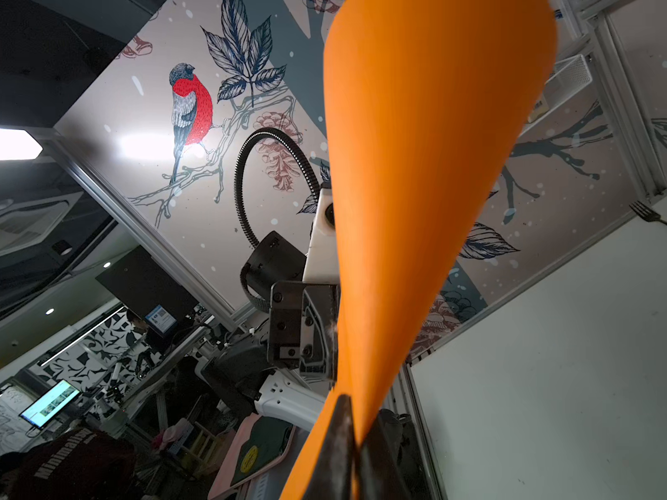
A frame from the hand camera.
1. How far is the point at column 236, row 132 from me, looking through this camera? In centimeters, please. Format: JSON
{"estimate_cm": 64.9}
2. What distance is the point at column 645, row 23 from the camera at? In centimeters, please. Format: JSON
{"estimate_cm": 47.2}
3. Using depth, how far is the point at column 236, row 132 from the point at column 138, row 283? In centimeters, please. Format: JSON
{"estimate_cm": 50.7}
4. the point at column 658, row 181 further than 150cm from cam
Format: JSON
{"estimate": false}
